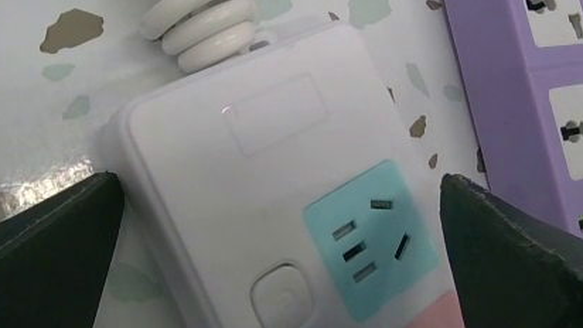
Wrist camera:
Operator: When swapping the white power strip at x=282, y=192 and the purple power strip at x=559, y=157, which object travels toward the right of the frame: the purple power strip at x=559, y=157 or the white power strip at x=282, y=192?
Robot: the white power strip
Operator: Suppose the purple power strip at x=559, y=157 and the white power strip at x=282, y=192 switched positions. On which side of the purple power strip at x=559, y=157 would the white power strip at x=282, y=192 then be, right or left?
Robot: right
